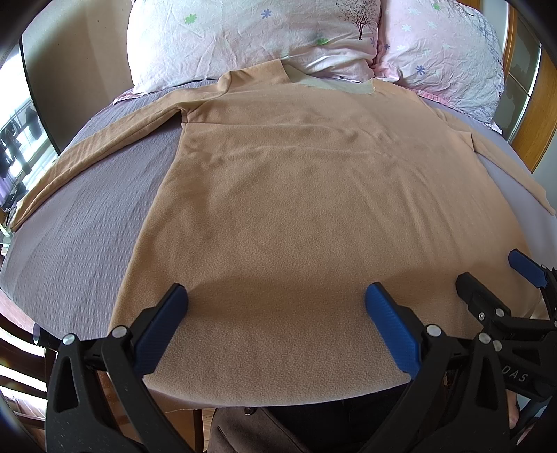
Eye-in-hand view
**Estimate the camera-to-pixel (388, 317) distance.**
Depth: 7.9 cm.

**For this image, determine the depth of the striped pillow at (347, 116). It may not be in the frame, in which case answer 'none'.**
none

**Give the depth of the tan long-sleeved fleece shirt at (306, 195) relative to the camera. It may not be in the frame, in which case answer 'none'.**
I'd estimate 14.2 cm.

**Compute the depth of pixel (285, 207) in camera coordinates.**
The depth is 13.5 cm.

